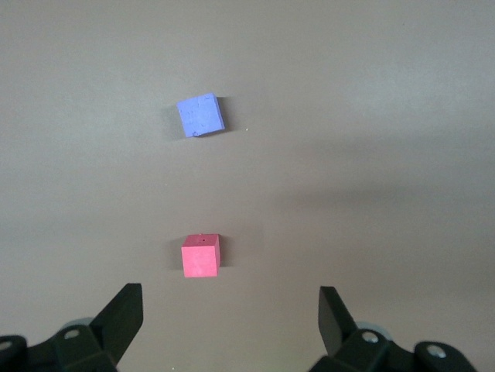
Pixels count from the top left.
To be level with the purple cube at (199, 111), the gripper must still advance 0.336 meters.
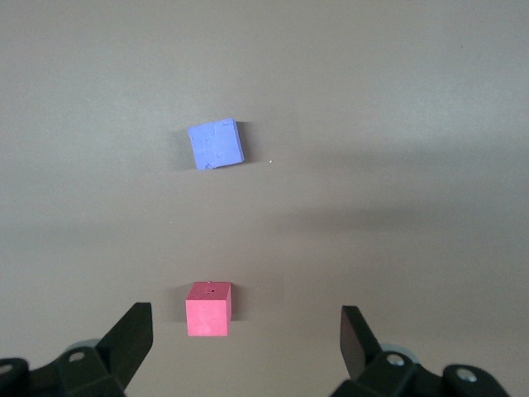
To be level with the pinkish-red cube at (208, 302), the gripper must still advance 0.296 meters.
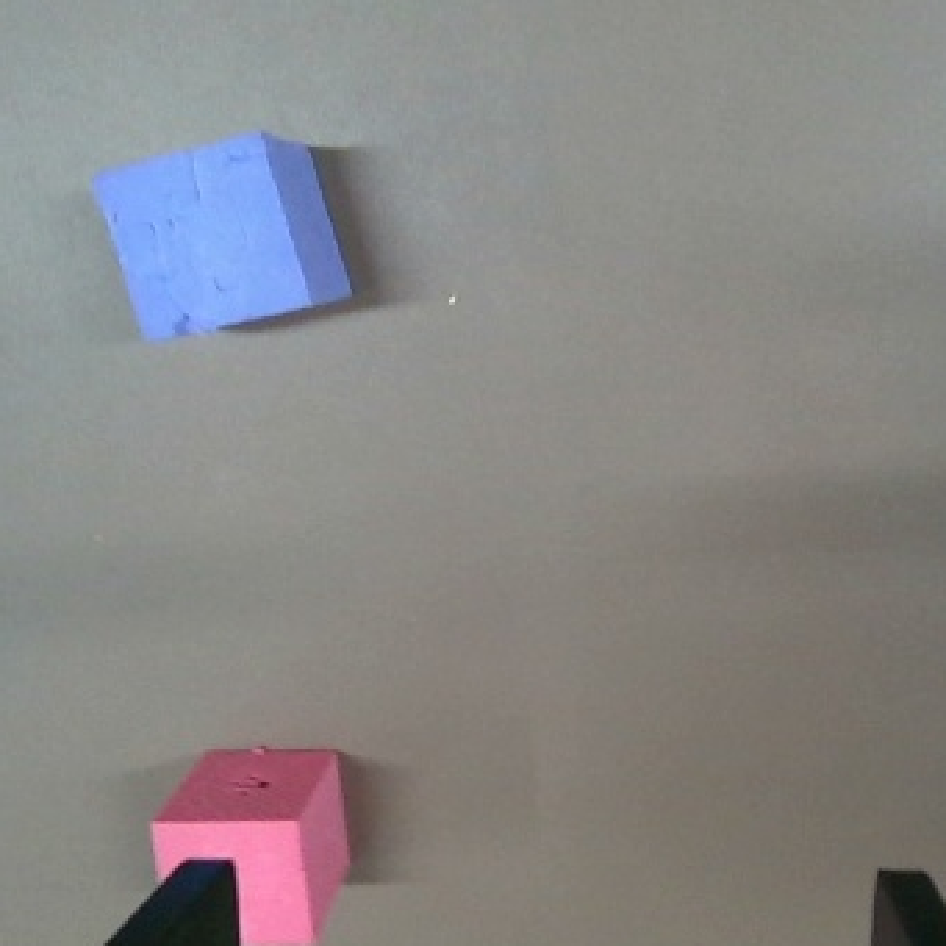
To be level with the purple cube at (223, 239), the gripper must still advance 0.216 meters.
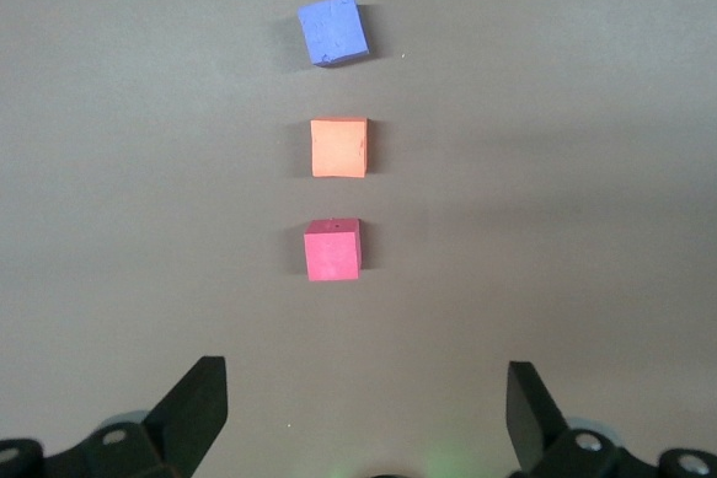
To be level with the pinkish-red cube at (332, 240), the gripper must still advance 0.393 meters.
